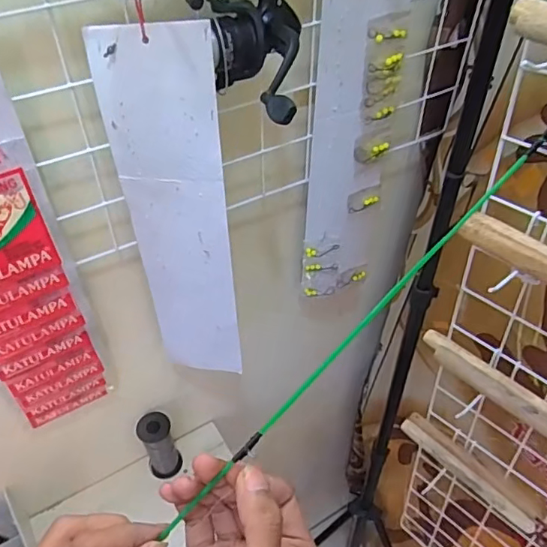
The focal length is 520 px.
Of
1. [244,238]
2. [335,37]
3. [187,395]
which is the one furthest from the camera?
[187,395]

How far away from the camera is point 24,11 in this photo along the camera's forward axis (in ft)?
1.23

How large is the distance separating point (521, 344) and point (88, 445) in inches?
23.56

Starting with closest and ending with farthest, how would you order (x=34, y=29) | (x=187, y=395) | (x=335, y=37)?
(x=34, y=29) → (x=335, y=37) → (x=187, y=395)

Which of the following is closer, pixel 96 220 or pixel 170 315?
pixel 96 220

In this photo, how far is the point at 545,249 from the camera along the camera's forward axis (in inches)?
17.82

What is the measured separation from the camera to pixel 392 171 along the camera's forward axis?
2.433 feet

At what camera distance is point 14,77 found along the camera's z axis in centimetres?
38.9

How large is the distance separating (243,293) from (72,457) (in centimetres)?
32.6

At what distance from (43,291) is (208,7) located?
0.30m

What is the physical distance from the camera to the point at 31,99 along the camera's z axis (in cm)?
42.0

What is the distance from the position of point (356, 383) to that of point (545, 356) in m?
0.48

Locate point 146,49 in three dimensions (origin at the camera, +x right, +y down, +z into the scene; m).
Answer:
(-0.100, -0.175, 0.408)

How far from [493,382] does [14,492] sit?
0.62 meters

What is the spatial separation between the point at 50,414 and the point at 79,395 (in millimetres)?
41

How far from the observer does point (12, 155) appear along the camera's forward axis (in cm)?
41.6

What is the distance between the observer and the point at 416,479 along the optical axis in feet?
2.79

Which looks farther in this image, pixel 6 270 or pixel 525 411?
pixel 525 411

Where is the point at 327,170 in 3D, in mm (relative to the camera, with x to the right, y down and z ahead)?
(62, -119, 613)

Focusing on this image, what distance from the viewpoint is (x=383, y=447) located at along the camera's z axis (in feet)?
2.79

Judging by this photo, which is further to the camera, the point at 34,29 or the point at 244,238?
the point at 244,238

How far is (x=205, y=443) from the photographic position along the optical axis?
0.83 m

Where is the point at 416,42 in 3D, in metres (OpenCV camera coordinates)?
(0.160, -0.261, 0.607)
